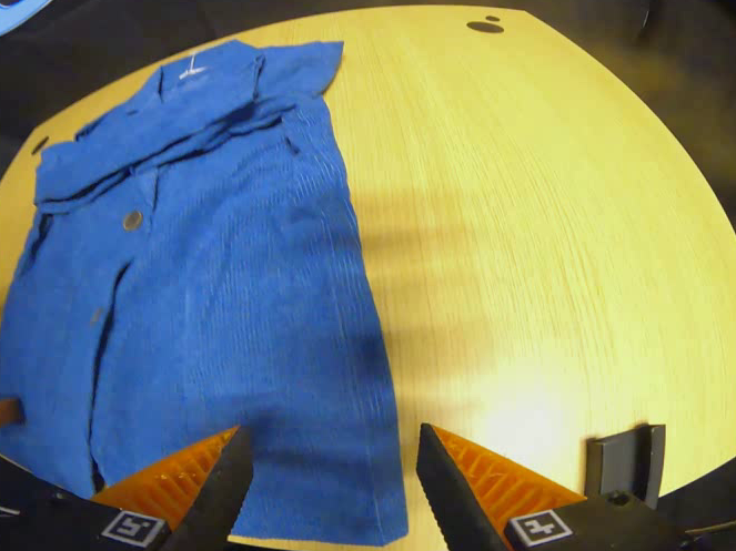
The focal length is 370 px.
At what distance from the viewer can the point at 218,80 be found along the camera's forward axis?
34.5cm

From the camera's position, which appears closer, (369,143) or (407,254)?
(407,254)

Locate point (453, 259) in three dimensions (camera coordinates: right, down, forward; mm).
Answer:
(53, -11, 217)

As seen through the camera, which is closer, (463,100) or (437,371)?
(437,371)

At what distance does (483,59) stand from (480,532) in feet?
1.507

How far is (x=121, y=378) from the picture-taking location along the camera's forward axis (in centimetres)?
18.6

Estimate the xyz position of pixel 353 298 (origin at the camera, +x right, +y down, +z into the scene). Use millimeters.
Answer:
(-8, 15, 203)

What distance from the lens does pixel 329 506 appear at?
0.506ft

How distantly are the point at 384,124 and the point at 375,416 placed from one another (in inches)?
9.99

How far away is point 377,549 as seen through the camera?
0.484 feet

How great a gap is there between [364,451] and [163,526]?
0.416ft

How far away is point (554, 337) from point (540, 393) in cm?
3.8

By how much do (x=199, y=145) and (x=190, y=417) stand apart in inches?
10.04

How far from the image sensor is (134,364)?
0.193m

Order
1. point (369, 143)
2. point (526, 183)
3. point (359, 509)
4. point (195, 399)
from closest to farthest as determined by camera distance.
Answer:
point (359, 509) < point (195, 399) < point (526, 183) < point (369, 143)

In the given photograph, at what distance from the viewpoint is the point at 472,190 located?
0.782 feet

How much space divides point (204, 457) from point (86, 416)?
145mm

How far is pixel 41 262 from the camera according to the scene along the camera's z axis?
25.7 cm

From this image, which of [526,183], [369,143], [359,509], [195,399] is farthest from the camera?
[369,143]

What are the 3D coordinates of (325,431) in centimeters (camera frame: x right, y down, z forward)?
(-2.1, 9.6, 17.4)

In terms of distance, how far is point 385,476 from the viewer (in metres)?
0.161

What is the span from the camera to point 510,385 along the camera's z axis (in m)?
0.181
